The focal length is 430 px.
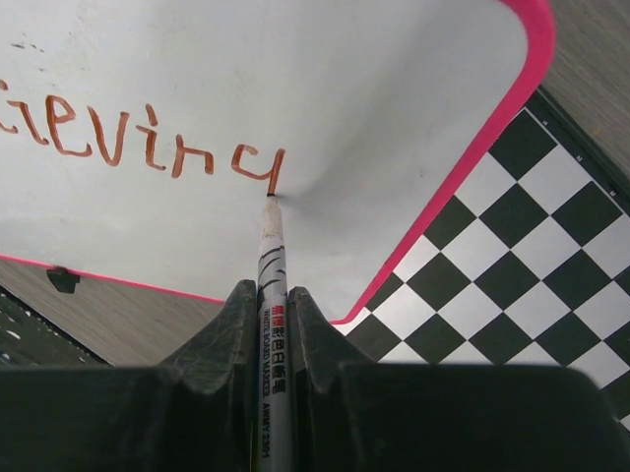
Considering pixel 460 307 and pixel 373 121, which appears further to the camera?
pixel 460 307

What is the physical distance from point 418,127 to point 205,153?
0.261 ft

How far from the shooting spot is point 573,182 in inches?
12.31

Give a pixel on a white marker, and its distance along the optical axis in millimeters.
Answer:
(271, 241), 154 millimeters

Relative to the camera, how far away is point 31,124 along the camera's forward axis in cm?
16.3

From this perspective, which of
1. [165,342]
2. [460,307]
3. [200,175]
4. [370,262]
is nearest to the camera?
[200,175]

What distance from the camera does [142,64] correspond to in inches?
5.03

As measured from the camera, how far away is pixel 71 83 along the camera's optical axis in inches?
5.48

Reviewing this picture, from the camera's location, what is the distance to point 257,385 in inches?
4.07

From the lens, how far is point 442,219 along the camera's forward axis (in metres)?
0.322

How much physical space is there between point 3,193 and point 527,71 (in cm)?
25.3

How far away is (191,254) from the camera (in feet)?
0.834

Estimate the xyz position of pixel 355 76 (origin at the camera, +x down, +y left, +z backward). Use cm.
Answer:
(-4.5, -1.1, -12.1)

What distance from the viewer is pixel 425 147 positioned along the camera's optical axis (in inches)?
5.57

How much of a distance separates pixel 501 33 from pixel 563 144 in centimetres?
24.1

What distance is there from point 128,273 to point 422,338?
0.774ft

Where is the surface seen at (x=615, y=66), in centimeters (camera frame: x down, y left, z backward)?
(-11.7, -20.6, -30.8)

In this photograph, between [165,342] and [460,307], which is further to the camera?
[165,342]
